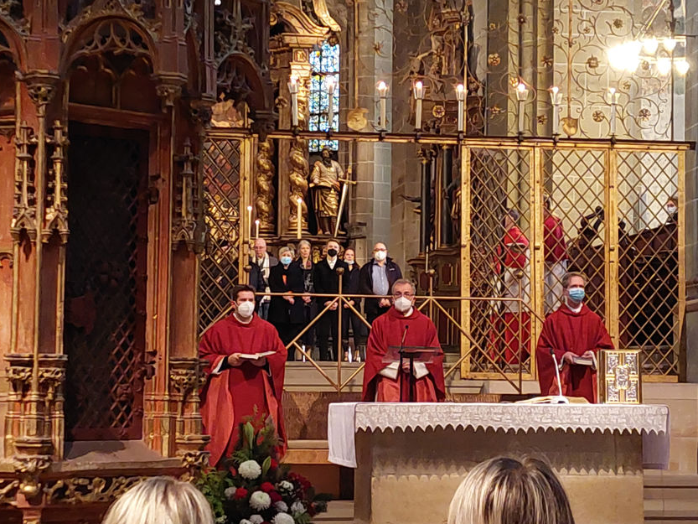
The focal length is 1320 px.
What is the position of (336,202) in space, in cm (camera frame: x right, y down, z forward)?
(-21, -98, 2172)

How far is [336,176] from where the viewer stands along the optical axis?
21.7m

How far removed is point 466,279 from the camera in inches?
560

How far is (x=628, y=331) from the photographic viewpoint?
49.0 ft

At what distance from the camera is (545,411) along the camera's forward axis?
31.4 ft

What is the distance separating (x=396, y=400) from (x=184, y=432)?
16.2 ft

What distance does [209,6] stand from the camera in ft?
22.0

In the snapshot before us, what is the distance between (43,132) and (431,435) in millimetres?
4538

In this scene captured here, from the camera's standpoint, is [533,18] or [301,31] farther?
[301,31]

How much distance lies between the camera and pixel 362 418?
933 cm

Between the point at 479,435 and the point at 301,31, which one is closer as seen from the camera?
the point at 479,435

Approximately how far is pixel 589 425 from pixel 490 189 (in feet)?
23.0

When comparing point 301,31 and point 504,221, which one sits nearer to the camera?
point 504,221

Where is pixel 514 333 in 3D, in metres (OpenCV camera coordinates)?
(1.82, 0.78, 14.47)

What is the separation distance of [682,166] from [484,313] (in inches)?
106

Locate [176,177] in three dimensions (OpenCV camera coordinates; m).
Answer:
(-0.86, -0.42, 6.52)

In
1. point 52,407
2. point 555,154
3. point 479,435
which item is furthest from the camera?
point 555,154

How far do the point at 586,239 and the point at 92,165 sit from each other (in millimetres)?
9016

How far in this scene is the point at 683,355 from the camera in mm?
14271

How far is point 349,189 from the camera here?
22877mm

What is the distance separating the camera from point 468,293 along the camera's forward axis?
14.2m

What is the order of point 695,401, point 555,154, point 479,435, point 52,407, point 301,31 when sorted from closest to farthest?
point 52,407, point 479,435, point 695,401, point 555,154, point 301,31

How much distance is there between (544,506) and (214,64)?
4.42m
